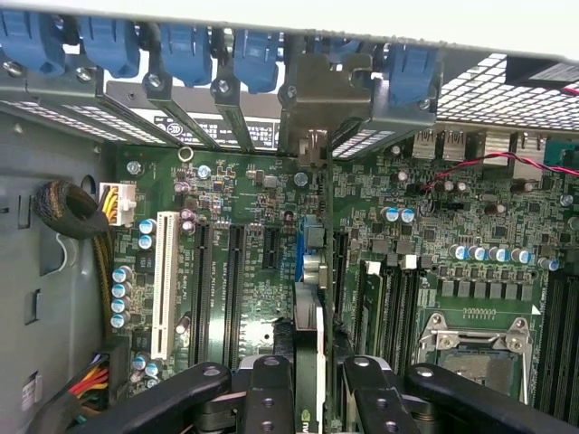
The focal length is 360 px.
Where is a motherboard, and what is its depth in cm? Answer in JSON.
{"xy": [443, 264], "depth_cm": 22.4}
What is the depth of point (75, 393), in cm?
17.2
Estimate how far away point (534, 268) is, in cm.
22.7
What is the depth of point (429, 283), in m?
0.224
